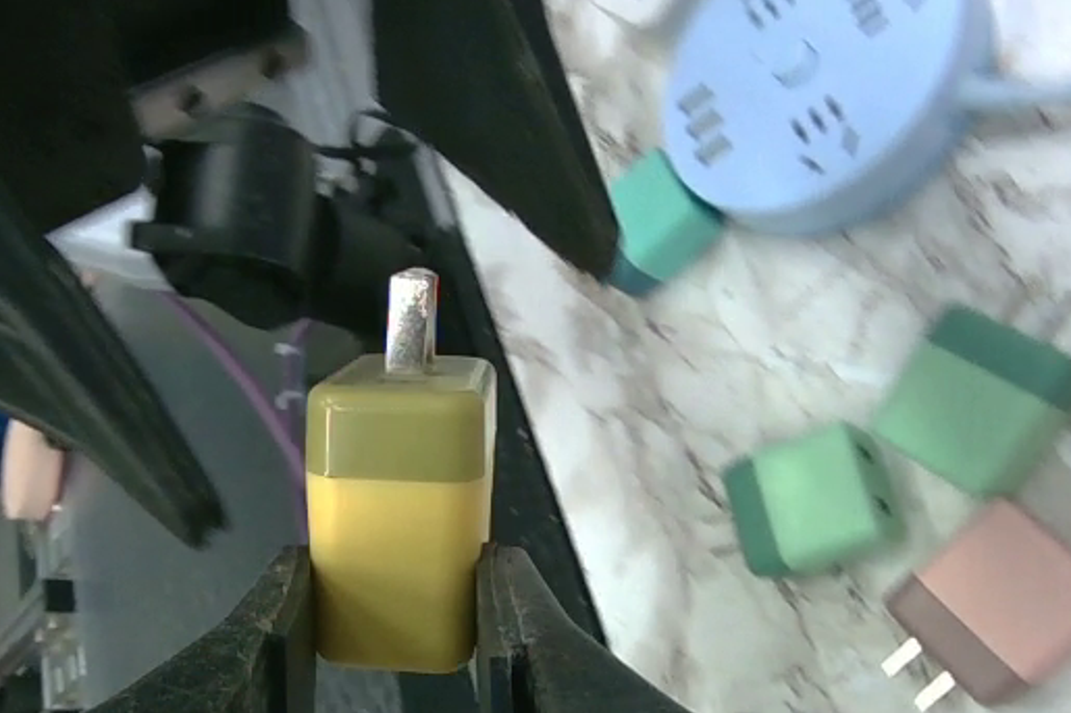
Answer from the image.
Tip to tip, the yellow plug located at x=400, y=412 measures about 6 cm.
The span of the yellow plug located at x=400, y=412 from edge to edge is 3 cm.
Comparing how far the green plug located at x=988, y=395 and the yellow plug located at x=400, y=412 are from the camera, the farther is the green plug.
